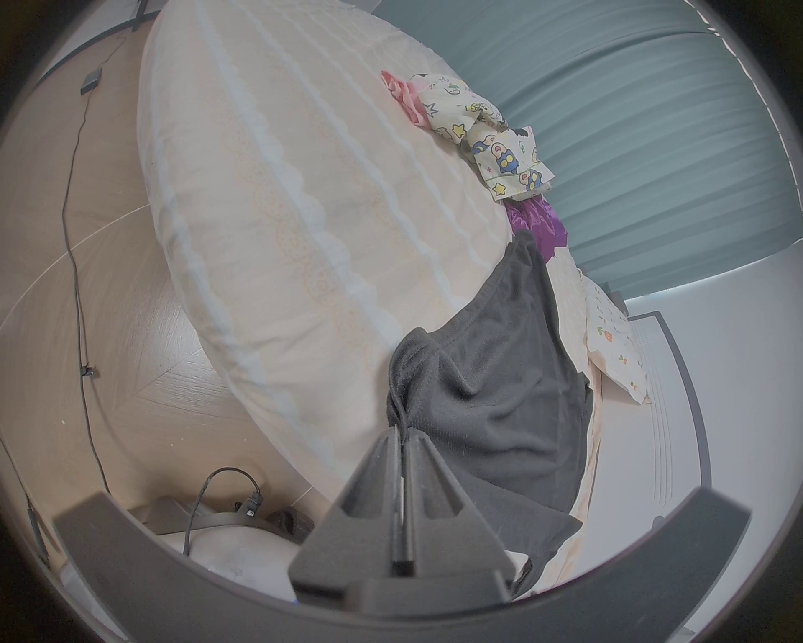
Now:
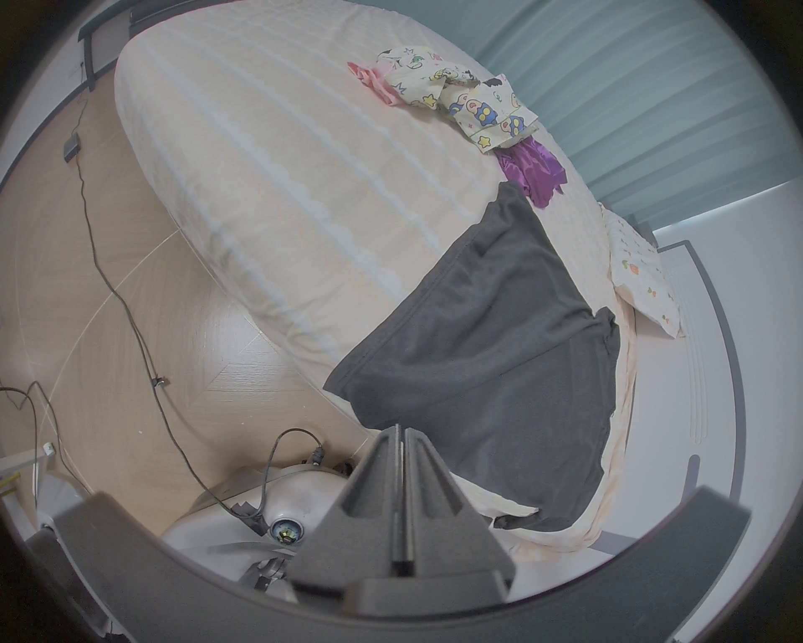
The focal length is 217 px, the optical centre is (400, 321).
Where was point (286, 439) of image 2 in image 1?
[219, 477]
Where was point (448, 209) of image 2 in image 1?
[461, 250]
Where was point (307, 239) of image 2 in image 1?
[284, 244]
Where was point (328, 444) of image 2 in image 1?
[268, 486]
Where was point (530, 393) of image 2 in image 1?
[519, 470]
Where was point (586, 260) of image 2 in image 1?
[568, 324]
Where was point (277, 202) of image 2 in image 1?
[256, 184]
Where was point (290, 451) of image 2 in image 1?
[223, 489]
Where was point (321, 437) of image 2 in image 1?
[260, 478]
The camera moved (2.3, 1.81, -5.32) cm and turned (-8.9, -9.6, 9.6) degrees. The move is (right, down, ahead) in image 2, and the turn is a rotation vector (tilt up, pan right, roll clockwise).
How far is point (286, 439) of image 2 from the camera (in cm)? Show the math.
Same point in image 1: (219, 477)
Lens distortion: too large to triangulate
Depth ≈ 46.3 cm
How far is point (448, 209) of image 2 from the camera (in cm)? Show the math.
Same point in image 1: (461, 250)
Lens distortion: too large to triangulate
Depth ≈ 23.9 cm
